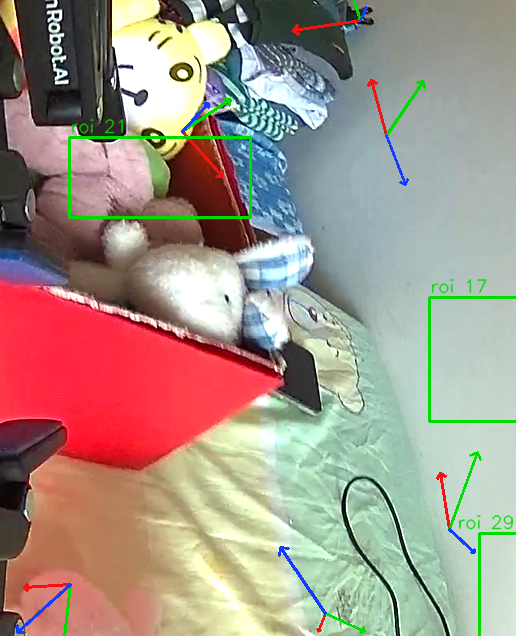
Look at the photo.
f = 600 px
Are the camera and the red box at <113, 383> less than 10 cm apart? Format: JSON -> {"result": false}
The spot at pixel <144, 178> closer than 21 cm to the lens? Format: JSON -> {"result": false}
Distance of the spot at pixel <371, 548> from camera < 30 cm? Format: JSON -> {"result": false}
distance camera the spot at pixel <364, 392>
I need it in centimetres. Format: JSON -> {"result_cm": 67.3}
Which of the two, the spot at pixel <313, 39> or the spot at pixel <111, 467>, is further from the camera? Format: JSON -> {"result": "spot at pixel <313, 39>"}
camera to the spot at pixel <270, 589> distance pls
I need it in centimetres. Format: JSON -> {"result_cm": 39.7}
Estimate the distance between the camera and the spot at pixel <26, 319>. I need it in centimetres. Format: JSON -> {"result_cm": 22.8}
